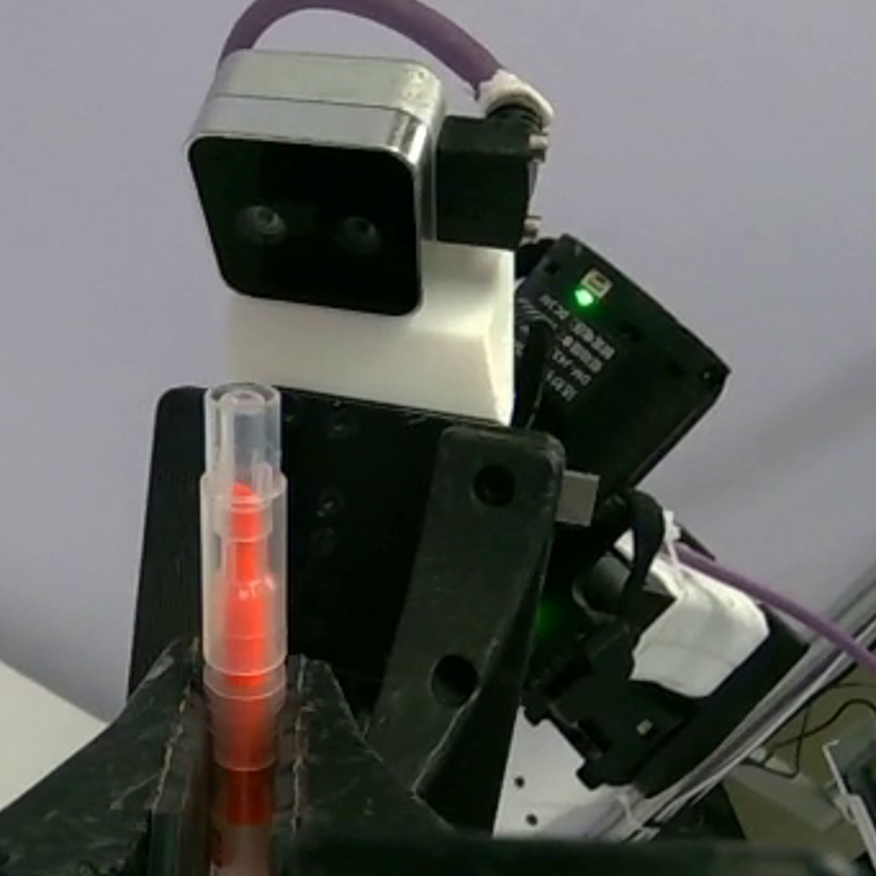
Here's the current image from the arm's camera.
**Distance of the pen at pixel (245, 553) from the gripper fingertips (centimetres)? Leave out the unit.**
4.0

